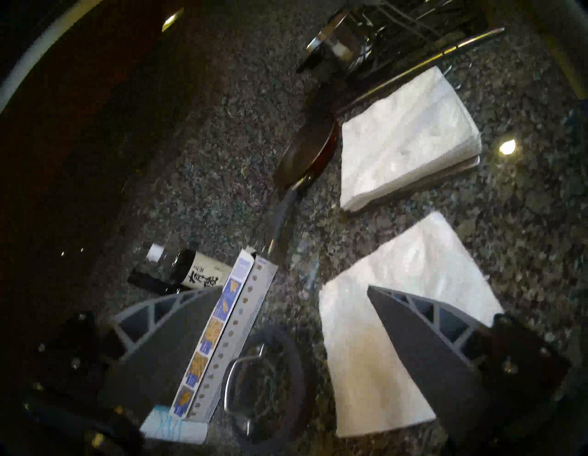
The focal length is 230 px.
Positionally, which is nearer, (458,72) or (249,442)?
(249,442)

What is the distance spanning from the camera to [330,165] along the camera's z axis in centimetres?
43.7

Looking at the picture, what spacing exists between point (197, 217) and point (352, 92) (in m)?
0.462

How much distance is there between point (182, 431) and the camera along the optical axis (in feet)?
1.035

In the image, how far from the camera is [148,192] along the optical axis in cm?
45.7

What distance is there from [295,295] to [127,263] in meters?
0.366

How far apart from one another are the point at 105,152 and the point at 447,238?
1.978 feet

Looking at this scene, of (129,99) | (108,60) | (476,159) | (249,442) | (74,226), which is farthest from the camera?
(129,99)

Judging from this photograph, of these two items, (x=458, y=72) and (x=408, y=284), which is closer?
(x=408, y=284)

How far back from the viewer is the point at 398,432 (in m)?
0.147

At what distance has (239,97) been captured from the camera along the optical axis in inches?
22.65

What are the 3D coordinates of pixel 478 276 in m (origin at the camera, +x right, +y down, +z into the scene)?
(0.150, 0.038, 0.161)

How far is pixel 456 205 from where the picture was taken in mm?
204

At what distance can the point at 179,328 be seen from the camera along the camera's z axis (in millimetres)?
77

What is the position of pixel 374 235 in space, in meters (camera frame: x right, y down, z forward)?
(0.100, 0.009, 0.272)

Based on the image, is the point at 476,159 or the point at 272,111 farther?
the point at 272,111

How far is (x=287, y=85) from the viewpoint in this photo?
2.170ft

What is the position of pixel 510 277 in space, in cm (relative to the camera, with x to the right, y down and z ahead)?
(16.5, 3.7, 14.1)

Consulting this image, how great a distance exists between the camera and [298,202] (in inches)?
18.69

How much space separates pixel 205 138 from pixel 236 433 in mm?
574

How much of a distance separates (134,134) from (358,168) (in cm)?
47.7

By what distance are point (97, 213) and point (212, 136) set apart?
0.311 meters

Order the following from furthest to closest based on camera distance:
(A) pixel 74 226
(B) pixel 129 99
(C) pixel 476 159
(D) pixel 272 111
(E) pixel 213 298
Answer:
(D) pixel 272 111 > (B) pixel 129 99 > (A) pixel 74 226 > (C) pixel 476 159 > (E) pixel 213 298
